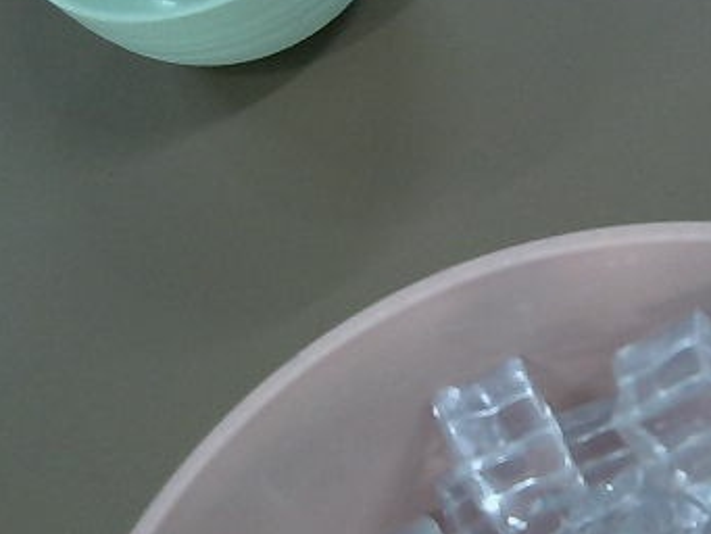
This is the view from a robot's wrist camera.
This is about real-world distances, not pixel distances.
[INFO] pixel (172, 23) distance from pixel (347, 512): 16.3 centimeters
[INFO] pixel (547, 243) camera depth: 16.5 centimeters
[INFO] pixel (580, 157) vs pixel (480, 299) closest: pixel (480, 299)
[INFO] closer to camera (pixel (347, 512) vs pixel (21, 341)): pixel (347, 512)
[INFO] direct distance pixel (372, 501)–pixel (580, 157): 13.7 centimeters
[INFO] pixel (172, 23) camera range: 29.2 centimeters
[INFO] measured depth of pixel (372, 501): 19.8 centimeters
